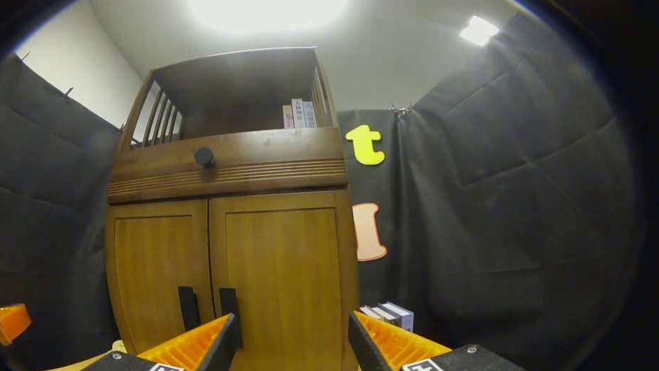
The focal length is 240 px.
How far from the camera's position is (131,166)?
0.379 metres

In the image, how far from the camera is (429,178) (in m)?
0.995

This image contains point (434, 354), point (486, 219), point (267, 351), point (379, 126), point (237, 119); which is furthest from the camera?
point (379, 126)

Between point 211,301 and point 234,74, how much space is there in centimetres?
78.5

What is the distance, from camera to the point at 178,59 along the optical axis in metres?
1.406

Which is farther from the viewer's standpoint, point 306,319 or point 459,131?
point 459,131

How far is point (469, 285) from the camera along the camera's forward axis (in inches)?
24.82

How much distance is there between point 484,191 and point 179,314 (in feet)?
3.178

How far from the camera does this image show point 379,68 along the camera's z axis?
1599 millimetres

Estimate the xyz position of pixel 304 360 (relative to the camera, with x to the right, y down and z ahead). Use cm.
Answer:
(-3.1, 38.1, 32.1)

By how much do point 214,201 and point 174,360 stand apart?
375mm

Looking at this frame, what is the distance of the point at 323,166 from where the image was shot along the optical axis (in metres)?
0.461

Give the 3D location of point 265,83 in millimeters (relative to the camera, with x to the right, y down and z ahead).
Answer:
(-213, -429, 743)

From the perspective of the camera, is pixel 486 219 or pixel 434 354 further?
pixel 486 219

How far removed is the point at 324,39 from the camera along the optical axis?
1477 mm

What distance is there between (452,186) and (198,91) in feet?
3.514

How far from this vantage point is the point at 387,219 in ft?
3.776

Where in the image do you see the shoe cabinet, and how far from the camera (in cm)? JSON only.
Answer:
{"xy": [229, 264], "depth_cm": 36.1}
